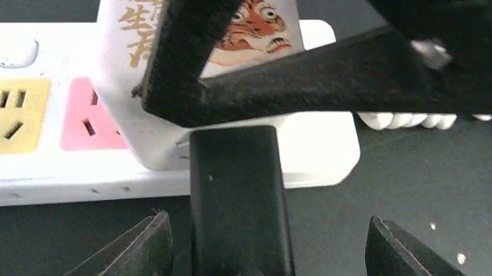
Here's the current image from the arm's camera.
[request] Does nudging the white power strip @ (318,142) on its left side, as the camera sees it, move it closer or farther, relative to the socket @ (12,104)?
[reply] farther
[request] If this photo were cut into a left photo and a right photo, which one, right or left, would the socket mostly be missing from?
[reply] right
